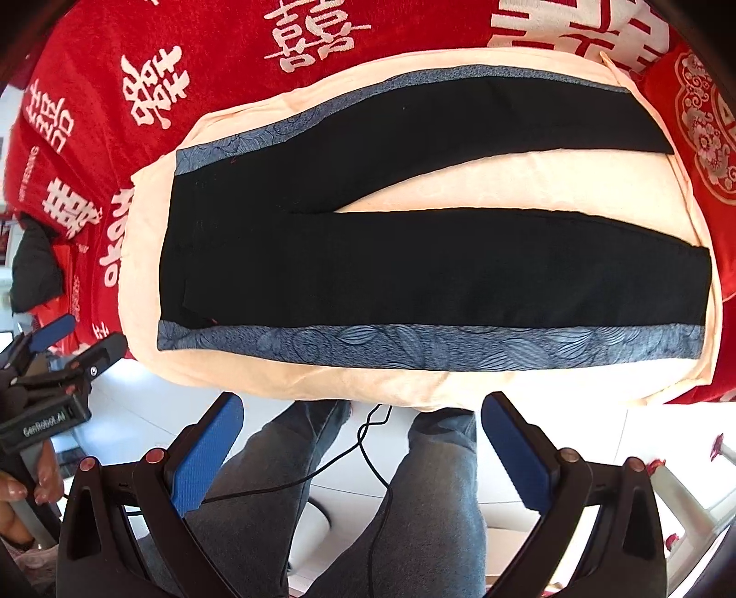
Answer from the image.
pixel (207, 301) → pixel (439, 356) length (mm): 323
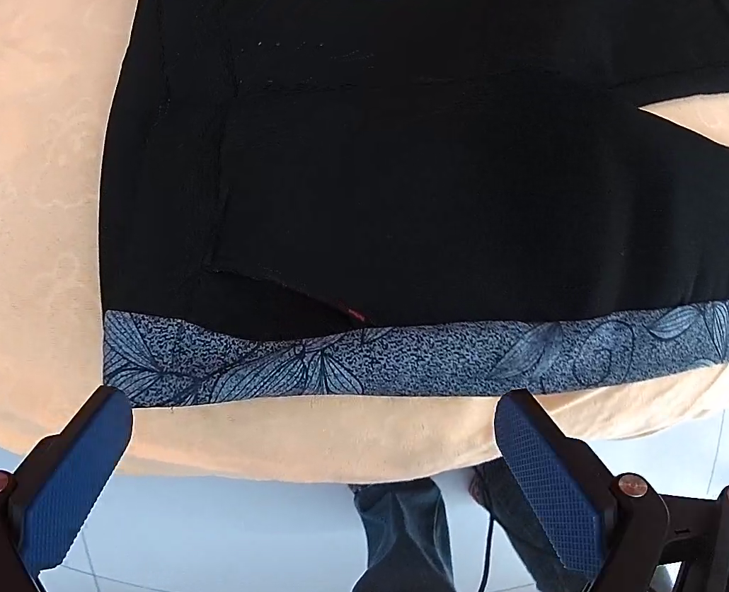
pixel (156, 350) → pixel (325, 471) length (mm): 141
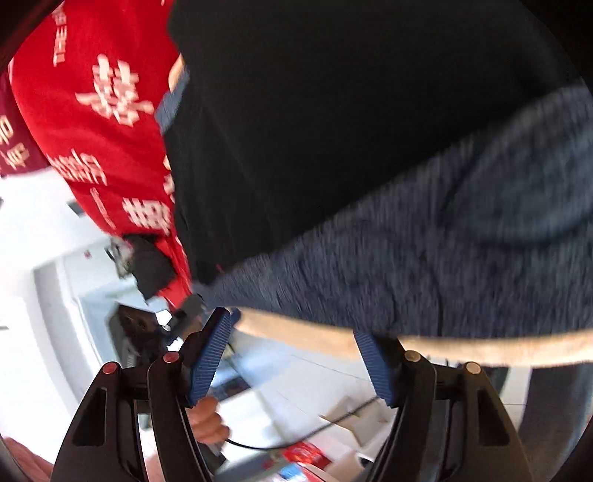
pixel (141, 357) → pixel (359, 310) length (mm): 169
